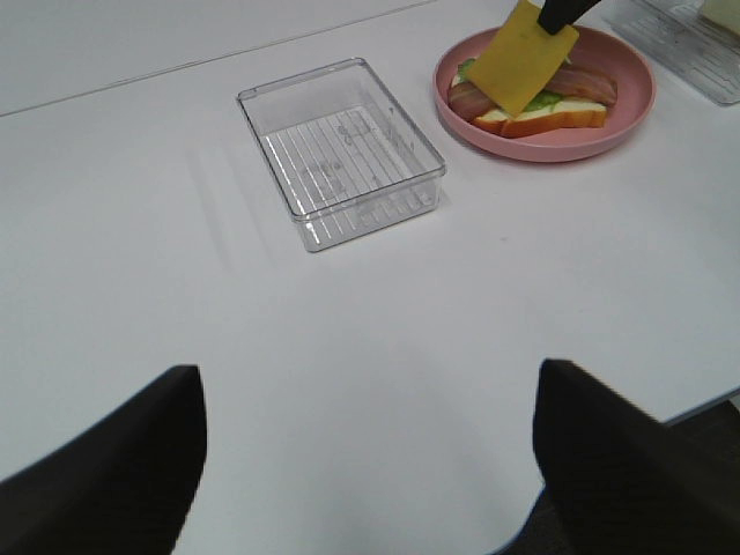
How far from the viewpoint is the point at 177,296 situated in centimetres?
45.5

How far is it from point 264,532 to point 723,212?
428 mm

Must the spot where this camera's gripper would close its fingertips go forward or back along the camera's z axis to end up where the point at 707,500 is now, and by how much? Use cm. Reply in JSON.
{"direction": "back", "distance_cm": 5.1}

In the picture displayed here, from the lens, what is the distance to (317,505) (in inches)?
13.55

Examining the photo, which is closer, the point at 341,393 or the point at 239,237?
the point at 341,393

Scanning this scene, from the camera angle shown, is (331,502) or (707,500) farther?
(331,502)

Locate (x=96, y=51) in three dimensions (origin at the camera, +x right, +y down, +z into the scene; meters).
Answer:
(-0.336, -0.249, 0.714)

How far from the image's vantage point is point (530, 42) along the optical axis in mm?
514

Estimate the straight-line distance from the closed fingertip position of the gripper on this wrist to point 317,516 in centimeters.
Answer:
25.4

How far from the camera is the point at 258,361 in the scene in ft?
1.35

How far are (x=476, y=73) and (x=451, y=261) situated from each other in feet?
0.67

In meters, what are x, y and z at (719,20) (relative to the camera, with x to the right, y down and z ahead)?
(0.390, -0.257, 0.638)

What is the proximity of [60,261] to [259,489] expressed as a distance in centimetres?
27.3

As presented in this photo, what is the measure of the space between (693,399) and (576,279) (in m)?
0.11

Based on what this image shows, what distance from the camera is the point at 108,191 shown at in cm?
54.2

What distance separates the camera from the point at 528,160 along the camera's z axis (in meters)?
0.52

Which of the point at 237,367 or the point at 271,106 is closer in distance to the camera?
the point at 237,367

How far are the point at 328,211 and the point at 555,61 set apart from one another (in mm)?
244

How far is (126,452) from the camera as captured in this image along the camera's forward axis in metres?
0.09

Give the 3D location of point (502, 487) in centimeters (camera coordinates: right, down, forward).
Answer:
(8.0, 14.1, 34.4)

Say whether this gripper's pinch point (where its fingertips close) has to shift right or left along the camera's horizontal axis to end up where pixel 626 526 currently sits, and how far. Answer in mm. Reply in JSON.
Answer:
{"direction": "right", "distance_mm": 38}

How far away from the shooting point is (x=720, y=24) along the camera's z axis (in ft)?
2.10

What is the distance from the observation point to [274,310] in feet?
1.44

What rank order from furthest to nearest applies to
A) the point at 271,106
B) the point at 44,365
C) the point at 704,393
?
the point at 271,106 → the point at 44,365 → the point at 704,393

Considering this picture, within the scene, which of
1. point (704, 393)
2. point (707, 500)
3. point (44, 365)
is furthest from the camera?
point (44, 365)

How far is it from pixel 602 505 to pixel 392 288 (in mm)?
355

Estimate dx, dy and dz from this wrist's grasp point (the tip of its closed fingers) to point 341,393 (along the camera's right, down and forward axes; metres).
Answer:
(-0.018, 0.065, 0.270)
